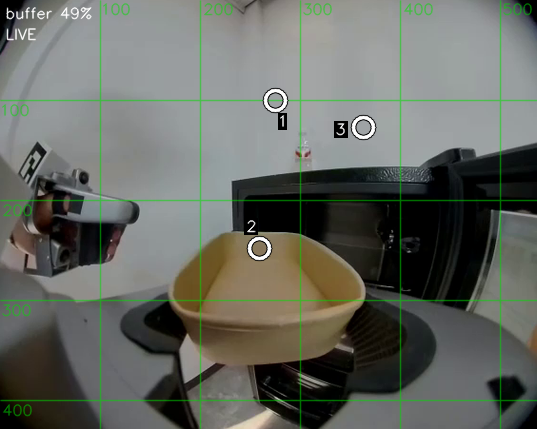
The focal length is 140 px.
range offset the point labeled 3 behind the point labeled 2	10.1 inches.
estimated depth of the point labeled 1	23.9 inches.
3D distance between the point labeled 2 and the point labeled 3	21.8 inches.
